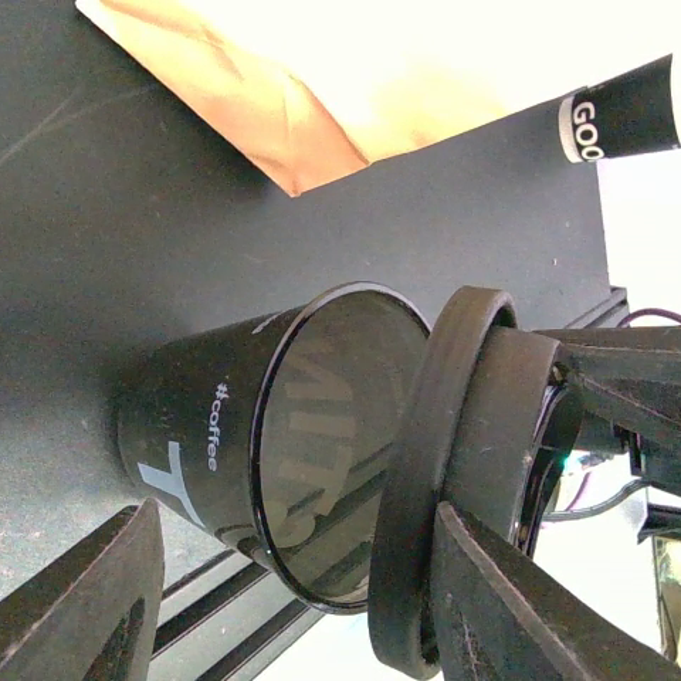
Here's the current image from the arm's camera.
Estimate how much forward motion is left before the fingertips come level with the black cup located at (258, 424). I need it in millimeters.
37 mm
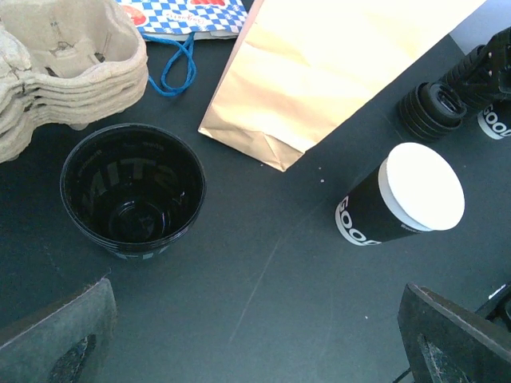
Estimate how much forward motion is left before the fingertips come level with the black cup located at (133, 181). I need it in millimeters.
174 mm
